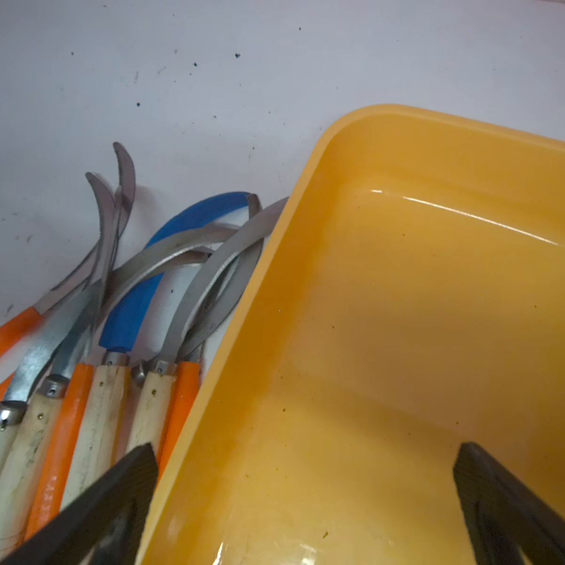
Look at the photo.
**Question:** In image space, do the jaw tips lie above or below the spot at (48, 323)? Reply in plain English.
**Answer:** In the image, the jaw tips are below the spot at (48, 323).

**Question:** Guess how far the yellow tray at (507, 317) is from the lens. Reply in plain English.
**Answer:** The estimated depth of the yellow tray at (507, 317) from the camera is 23.1 centimeters.

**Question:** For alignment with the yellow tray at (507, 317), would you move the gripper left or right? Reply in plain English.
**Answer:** Relative to my fingers, the yellow tray at (507, 317) is on my right.

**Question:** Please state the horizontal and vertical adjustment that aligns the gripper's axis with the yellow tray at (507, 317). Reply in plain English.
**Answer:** In the end effector's frame, pointing the fingers straight at the yellow tray at (507, 317) calls for a shift of 14.4 centimeters to the right and 3.7 centimeters down.

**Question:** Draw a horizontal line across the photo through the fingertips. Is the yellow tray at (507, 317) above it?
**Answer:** Yes.

